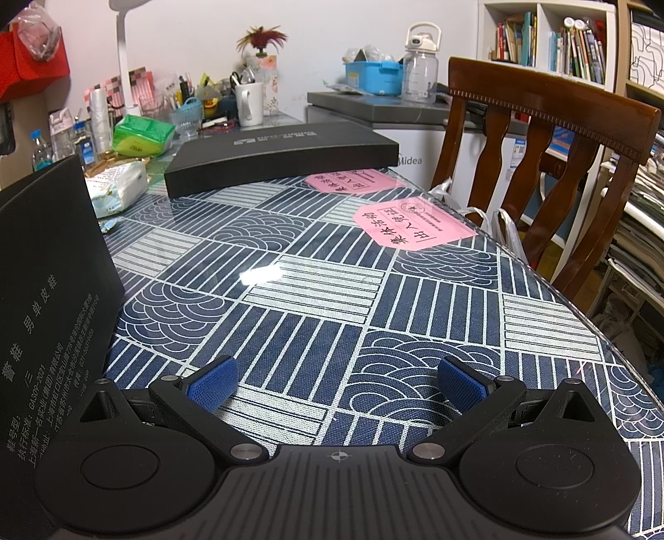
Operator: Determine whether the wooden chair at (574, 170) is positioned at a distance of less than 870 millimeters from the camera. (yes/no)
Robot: Yes
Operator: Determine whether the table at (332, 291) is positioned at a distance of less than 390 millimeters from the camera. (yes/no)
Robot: Yes
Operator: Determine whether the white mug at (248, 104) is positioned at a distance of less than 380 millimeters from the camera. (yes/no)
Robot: No
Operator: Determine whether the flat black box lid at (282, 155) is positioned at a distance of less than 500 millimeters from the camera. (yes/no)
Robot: Yes
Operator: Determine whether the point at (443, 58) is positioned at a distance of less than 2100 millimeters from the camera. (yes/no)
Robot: Yes
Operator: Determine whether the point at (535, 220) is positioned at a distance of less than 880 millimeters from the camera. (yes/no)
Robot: Yes
